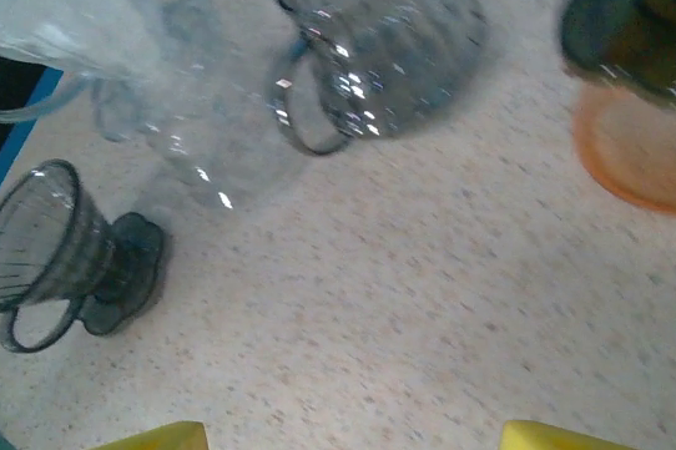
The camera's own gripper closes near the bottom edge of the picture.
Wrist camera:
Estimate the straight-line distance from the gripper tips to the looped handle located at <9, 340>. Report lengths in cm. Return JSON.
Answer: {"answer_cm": 28.2}
